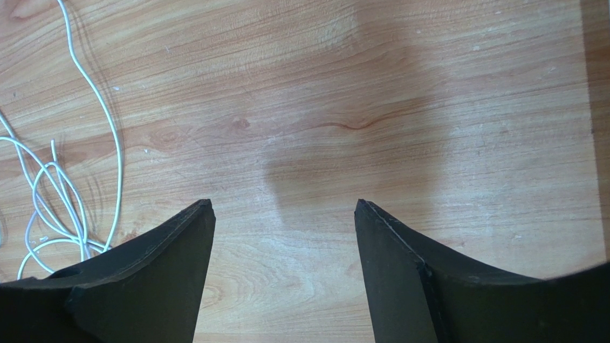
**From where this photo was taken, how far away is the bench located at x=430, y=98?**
0.16 m

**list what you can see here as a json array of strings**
["wood-grain surface", "tangled thin cable", "two gripper fingers"]

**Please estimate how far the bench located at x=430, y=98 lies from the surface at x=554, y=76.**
0.05 m

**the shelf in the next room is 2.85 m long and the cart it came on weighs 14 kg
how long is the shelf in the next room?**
2.85 m

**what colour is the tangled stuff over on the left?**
it's white.

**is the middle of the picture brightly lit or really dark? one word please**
bright

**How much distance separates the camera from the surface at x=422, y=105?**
0.16 m

